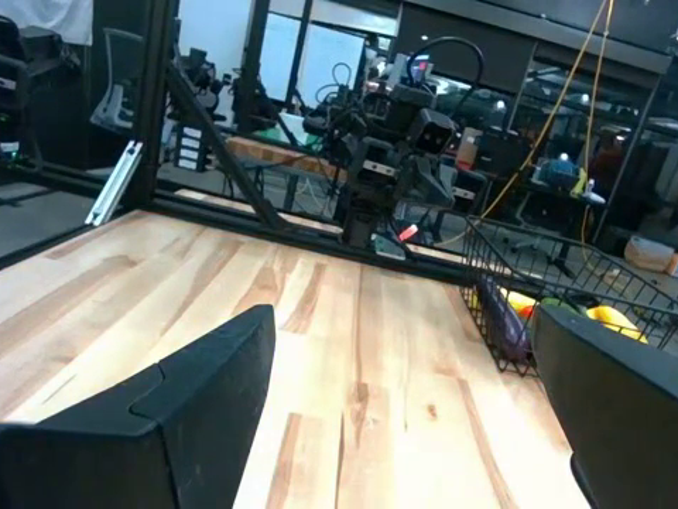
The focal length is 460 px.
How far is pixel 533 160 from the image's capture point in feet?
14.94

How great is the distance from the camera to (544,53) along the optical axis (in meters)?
4.36

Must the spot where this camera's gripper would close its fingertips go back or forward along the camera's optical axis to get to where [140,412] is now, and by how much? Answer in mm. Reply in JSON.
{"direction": "back", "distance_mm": 46}

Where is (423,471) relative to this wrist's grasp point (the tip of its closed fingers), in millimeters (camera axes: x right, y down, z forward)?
(46, 145, 234)

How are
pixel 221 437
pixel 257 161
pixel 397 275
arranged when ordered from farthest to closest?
pixel 257 161
pixel 397 275
pixel 221 437

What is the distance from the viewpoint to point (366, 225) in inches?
29.52

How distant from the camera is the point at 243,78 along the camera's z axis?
2114mm

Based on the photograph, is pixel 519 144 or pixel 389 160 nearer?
pixel 389 160

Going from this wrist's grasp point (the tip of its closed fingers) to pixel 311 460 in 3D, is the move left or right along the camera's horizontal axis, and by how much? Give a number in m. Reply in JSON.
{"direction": "left", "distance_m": 0.037}

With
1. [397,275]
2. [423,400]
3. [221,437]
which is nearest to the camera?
[221,437]

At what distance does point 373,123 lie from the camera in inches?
24.79

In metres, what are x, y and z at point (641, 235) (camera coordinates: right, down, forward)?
(3.333, -0.210, 4.803)

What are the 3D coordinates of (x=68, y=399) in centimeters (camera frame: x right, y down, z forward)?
(-19.0, 10.2, 33.7)

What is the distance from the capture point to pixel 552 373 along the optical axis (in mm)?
94

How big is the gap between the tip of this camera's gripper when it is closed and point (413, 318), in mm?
503

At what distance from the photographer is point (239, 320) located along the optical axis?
0.319 feet

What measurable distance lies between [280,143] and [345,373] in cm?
158.9

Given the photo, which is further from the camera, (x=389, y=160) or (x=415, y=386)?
(x=389, y=160)

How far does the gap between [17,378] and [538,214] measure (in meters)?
4.72

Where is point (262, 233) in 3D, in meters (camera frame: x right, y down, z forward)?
(-0.124, -0.034, 0.762)

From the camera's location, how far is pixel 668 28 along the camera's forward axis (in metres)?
4.19

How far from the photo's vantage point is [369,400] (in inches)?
16.23

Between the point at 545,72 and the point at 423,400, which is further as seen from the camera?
the point at 545,72

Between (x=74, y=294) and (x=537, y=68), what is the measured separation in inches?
192.95

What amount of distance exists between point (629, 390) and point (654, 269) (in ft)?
18.93

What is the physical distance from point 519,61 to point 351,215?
4463 mm

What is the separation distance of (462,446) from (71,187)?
2.325 ft
